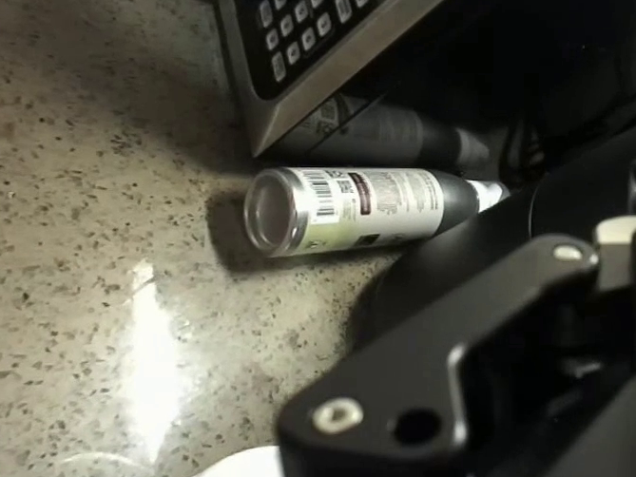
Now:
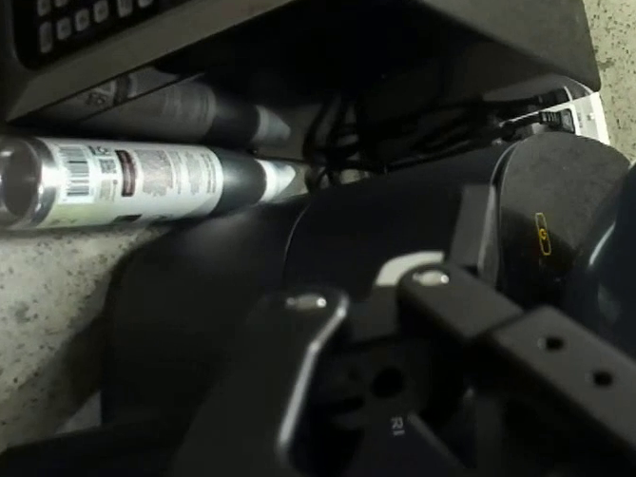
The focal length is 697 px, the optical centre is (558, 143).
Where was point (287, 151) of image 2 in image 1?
[487, 174]
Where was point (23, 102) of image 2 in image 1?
[267, 135]
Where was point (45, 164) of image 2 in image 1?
[294, 187]
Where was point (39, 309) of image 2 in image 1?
[307, 336]
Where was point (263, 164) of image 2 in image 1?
[473, 183]
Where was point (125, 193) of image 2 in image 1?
[363, 212]
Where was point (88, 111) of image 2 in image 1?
[318, 138]
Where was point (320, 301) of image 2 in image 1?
on the gripper
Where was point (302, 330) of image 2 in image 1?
on the gripper
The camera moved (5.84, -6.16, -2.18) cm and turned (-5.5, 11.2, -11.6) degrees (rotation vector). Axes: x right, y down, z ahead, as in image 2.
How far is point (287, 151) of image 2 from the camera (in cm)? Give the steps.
Same point in image 1: (487, 174)
Lens distortion: small
Without the rotation = (487, 174) rotated by (5.5, -11.2, 11.6) degrees = (347, 77)
Parallax in y = 77 - 151 = -74 px
Pixels from centre = 77 - 143 = -66 px
Depth = (focal length * move down - pixels from centre * move ahead) / parallax = (697 * (-6.16) - (-66) * (-2.18)) / (-74) = (-4293.52 - 143.88) / (-74) = -4437.4 / (-74) = 60.0 cm
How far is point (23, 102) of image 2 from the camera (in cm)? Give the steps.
Same point in image 1: (267, 135)
Lens distortion: small
Without the rotation = (267, 135) rotated by (5.5, -11.2, 11.6) degrees = (103, -17)
Parallax in y = -17 - 102 = -119 px
Pixels from centre = -17 - 143 = -160 px
Depth = (focal length * move down - pixels from centre * move ahead) / parallax = (697 * (-6.16) - (-160) * (-2.18)) / (-119) = (-4293.52 - 348.8) / (-119) = -4642.32 / (-119) = 39.0 cm
